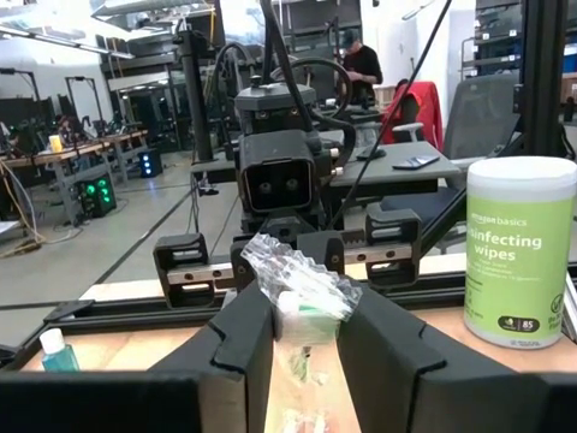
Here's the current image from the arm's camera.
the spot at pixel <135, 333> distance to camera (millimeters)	587
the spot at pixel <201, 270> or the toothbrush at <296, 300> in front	toothbrush at <296, 300>
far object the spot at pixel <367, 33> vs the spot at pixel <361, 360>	spot at pixel <367, 33>
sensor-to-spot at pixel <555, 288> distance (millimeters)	454
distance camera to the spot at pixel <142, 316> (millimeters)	602
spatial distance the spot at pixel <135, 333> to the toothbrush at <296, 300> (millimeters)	572
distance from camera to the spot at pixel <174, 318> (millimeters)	594
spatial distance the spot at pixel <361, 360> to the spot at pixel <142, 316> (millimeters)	590
